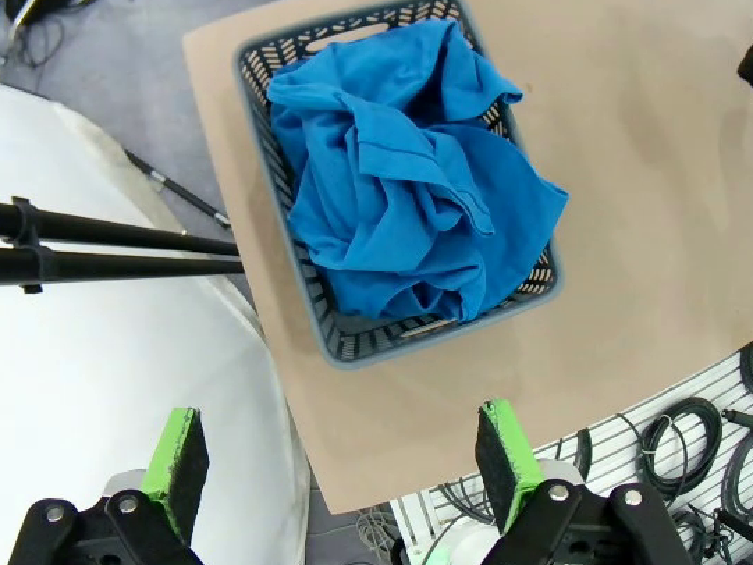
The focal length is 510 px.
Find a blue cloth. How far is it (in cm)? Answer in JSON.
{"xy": [422, 215], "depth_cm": 38.2}
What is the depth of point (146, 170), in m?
1.383
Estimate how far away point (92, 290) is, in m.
0.775
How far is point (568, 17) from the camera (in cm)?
54.9
